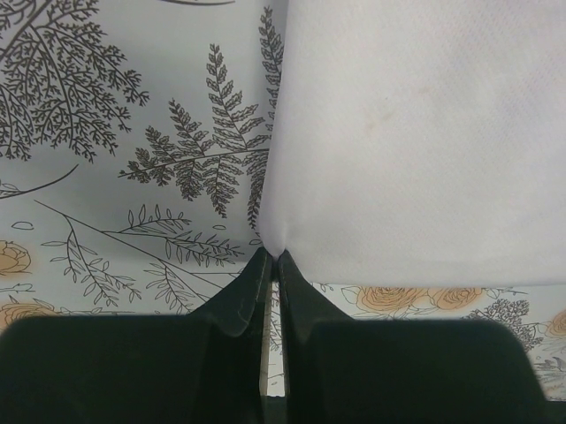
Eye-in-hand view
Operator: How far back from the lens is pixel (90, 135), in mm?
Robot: approximately 109 millimetres
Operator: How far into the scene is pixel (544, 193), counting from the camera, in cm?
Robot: approximately 13.8 centimetres
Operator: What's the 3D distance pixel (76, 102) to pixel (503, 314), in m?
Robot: approximately 0.242 metres
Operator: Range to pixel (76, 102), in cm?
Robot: approximately 10.3 centimetres
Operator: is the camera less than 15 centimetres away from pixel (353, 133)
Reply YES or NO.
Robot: YES
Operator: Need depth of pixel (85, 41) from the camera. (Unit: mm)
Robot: approximately 94 millimetres
